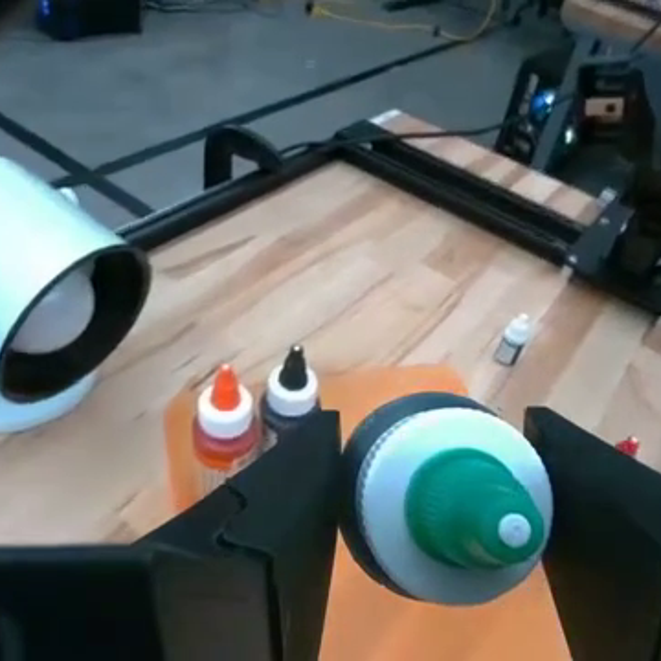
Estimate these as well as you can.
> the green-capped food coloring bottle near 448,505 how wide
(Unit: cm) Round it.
3 centimetres
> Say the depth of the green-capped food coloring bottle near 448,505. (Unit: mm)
77 millimetres
